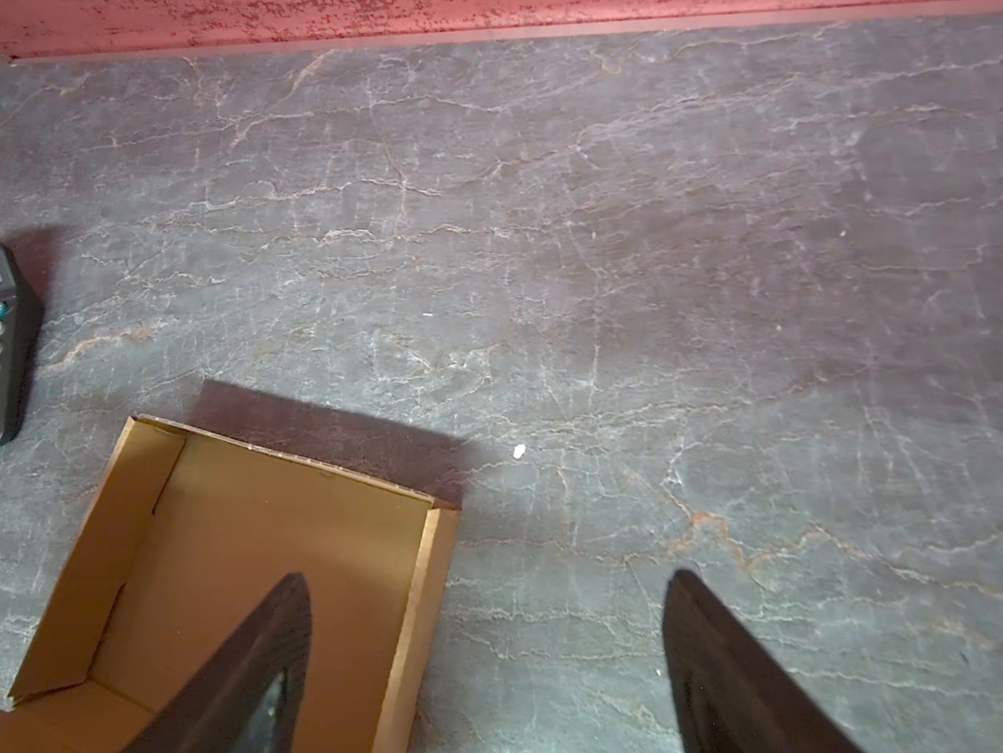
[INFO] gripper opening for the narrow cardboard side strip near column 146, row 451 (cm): 3.5
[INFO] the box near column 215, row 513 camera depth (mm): 310
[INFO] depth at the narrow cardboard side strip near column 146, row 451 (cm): 30.8
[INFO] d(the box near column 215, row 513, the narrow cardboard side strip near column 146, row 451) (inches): 2.2
